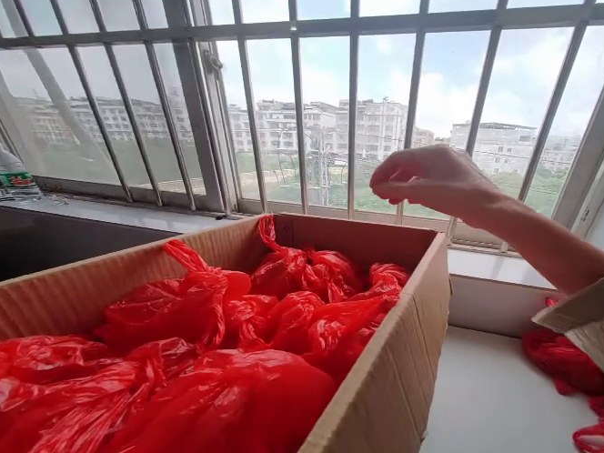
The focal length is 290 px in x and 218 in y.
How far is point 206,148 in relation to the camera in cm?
93.3

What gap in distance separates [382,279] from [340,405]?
262 mm

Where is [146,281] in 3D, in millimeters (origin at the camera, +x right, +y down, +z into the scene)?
(-177, 91, 417)

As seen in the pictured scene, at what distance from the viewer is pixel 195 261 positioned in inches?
15.44

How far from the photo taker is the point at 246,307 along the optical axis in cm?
34.3

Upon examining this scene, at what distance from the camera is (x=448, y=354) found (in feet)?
1.67

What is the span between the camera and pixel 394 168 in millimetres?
240

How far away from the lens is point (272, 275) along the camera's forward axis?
1.490ft

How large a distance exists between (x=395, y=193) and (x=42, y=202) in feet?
4.24

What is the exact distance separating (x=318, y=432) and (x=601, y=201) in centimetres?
65.5

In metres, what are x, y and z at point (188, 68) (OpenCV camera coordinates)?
(-0.246, -0.496, 0.863)

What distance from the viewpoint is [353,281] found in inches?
17.53

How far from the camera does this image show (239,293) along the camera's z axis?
0.37 meters

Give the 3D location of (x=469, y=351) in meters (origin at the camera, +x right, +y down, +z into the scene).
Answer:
(0.337, 0.346, 0.499)

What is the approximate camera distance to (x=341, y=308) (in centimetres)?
29.7
